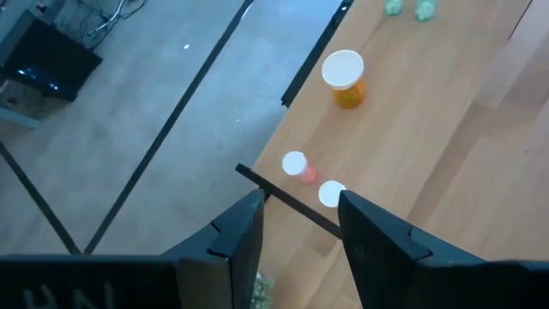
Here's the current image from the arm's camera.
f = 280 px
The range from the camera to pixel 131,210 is 5.2 feet.
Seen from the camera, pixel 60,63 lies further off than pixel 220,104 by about 1.3 feet.
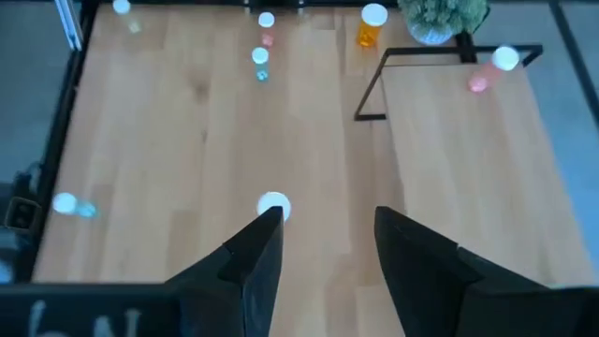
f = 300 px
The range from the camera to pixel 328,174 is 1.7 feet.
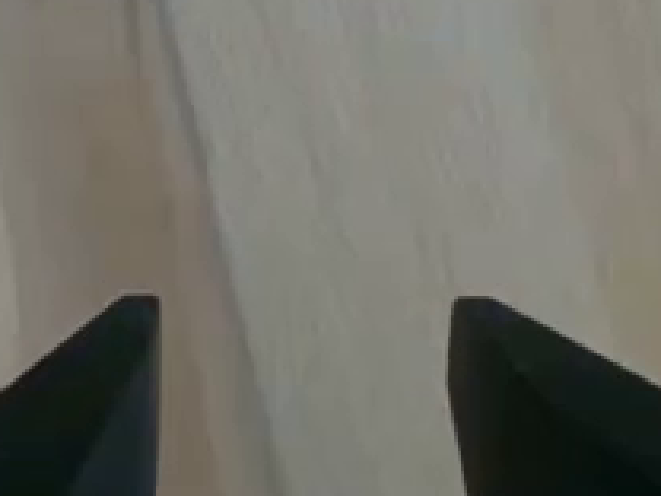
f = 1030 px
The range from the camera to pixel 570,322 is 0.6 feet.
